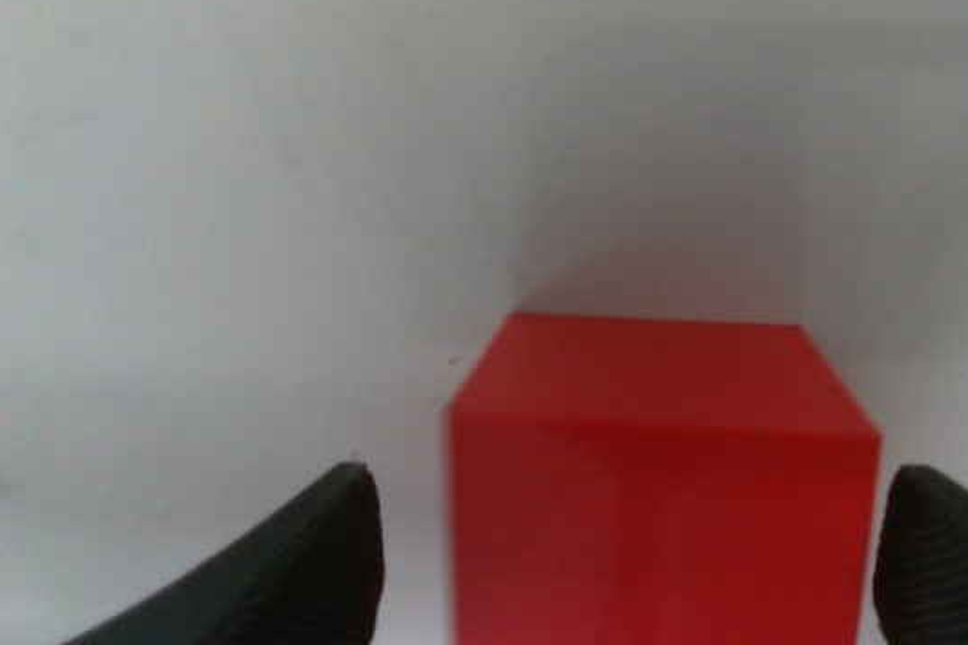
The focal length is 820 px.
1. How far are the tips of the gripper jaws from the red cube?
2.0 centimeters
